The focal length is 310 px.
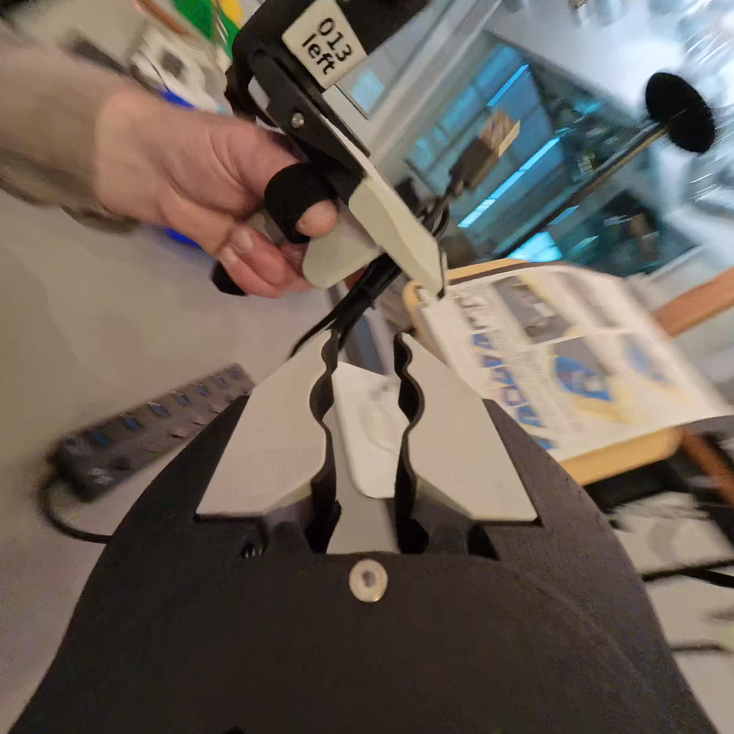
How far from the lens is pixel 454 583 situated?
50 mm

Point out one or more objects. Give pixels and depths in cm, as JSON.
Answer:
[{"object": "dark grey hub", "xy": [155, 424], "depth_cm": 26.2}, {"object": "plug", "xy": [483, 151], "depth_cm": 13.4}, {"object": "grey table", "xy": [94, 315], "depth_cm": 29.4}]

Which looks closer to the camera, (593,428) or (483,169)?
(483,169)

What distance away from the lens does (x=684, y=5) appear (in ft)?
6.99

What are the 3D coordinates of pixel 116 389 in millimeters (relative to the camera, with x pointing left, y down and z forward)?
(219, 20, 272)

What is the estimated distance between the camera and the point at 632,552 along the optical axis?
3.28m

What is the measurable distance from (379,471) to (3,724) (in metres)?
0.35

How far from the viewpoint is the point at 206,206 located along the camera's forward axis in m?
0.19

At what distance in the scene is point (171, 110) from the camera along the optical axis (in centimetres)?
17.1

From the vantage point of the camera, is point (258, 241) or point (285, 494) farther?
point (258, 241)

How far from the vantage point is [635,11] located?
103.67 inches

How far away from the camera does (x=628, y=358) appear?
0.42 m

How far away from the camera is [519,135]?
4.94 meters

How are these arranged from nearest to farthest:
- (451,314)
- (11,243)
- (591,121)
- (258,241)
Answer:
(258,241) → (11,243) → (451,314) → (591,121)

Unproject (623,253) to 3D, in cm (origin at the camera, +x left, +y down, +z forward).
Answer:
(-310.4, -138.1, 380.3)

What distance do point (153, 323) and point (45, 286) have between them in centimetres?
8.5

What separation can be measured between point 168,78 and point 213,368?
3.875ft

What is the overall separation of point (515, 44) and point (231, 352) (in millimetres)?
5092
